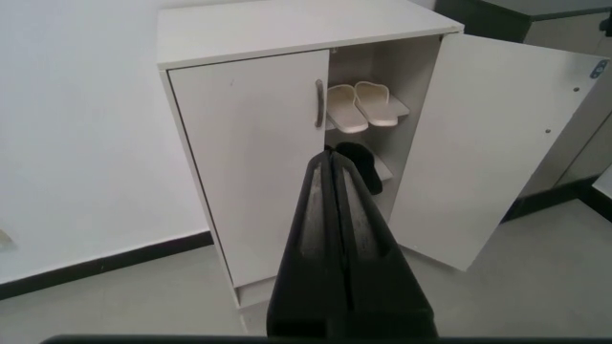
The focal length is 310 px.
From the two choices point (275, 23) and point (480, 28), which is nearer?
point (275, 23)

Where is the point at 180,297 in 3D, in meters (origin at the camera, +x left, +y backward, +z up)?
(0.387, -0.975, -0.373)

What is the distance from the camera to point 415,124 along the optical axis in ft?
2.35

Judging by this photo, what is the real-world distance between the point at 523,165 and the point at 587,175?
92.6 cm

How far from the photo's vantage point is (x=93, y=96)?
683mm

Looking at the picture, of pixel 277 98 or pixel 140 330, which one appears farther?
pixel 140 330

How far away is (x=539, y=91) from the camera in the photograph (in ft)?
1.76

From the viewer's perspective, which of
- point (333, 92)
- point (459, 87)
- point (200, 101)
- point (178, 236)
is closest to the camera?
point (200, 101)

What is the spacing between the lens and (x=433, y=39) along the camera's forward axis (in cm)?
59.5

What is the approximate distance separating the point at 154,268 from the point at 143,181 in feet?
1.14

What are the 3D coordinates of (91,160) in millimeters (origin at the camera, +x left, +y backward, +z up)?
(528, -773, 44)

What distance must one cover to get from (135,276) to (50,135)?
0.52 metres

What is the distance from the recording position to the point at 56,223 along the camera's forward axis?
33.80 inches

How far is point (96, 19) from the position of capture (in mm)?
598

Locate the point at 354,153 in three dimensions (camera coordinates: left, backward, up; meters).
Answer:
(-0.139, -0.886, 0.069)

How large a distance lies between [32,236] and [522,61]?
1.22 metres

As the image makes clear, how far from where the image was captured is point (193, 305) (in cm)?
95.9

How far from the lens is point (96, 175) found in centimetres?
80.4

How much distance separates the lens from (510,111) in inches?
22.81

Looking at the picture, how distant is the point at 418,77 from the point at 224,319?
84.2 centimetres

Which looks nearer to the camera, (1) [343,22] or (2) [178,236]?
(1) [343,22]

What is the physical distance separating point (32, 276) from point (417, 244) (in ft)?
3.77

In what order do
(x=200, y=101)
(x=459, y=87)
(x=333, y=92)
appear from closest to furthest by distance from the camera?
(x=200, y=101) < (x=459, y=87) < (x=333, y=92)
